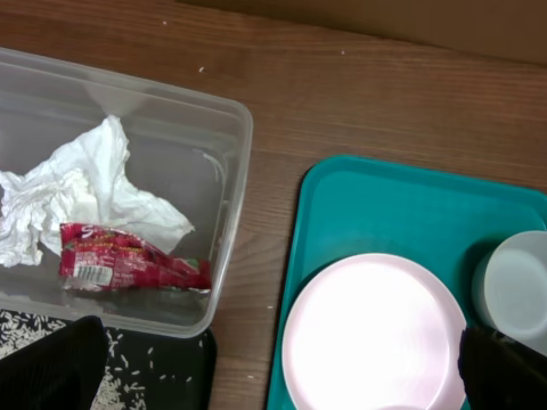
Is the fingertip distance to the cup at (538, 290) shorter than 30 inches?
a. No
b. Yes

b

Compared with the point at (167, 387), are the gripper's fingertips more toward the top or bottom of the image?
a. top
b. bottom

a

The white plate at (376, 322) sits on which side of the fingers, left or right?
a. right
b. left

a

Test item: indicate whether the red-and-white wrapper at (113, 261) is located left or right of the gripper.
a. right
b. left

b

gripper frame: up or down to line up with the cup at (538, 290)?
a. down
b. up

a

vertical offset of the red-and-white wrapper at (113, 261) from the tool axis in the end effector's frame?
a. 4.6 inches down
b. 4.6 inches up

a

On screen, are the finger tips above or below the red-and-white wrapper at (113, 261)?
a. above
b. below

b

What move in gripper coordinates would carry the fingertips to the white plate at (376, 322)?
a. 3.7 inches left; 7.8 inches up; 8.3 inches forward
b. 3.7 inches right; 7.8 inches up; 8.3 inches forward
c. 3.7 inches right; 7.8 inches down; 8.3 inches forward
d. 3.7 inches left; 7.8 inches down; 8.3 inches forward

c

